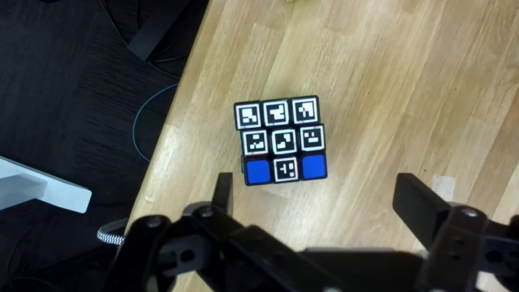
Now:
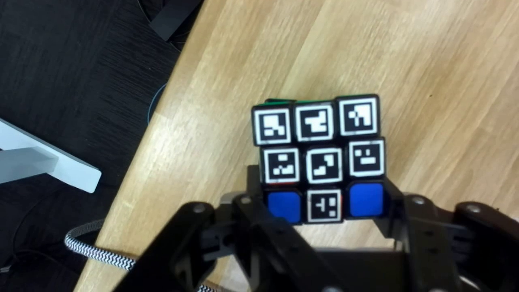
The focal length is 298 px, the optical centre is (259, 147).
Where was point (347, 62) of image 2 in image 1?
[306, 74]
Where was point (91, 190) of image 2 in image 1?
[83, 211]
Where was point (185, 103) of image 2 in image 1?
[189, 115]
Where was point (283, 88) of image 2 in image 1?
[262, 97]
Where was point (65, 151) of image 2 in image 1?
[52, 175]
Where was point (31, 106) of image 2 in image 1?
[14, 134]
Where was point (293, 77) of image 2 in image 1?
[268, 88]
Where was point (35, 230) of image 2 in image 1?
[28, 257]
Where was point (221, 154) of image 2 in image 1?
[220, 151]
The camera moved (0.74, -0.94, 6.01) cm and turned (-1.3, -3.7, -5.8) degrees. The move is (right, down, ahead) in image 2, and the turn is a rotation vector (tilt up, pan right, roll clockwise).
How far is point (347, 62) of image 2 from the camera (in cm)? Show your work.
In image 1: (306, 74)
Lens distortion: small
Corrected for the turn = (306, 74) rotated by (1.3, 3.7, 5.8) degrees = (334, 72)
Disparity in x = 334 - 347 = -13 px
Pixels from centre = 334 - 259 = 75 px
Depth = (focal length · move right - pixels from centre · move ahead) / disparity = (298 · 0.74 - 75 · 6.01) / (-13) = (220.52 - 450.75) / (-13) = -230.23 / (-13) = 17.7 cm
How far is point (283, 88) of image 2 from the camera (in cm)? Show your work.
In image 1: (262, 97)
Lens distortion: small
Corrected for the turn = (262, 97) rotated by (1.3, 3.7, 5.8) degrees = (287, 91)
Disparity in x = 287 - 283 = 4 px, too small to triangulate
Depth ≈ 18.2 cm
